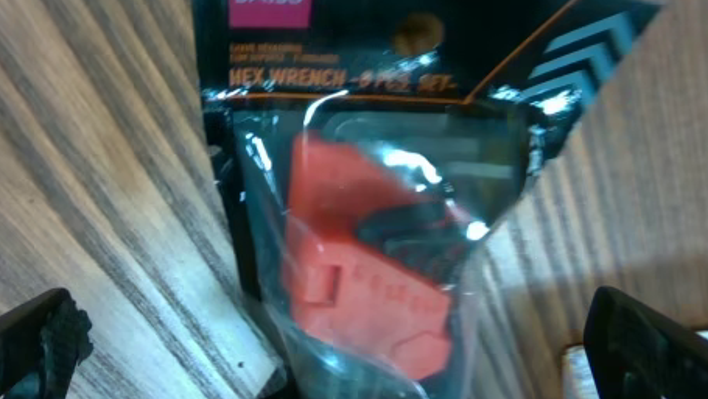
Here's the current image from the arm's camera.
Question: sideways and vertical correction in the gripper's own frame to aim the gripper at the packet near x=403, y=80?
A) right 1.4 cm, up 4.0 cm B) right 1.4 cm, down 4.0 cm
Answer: A

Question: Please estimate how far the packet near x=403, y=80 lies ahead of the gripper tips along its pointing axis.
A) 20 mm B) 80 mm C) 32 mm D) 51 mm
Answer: A

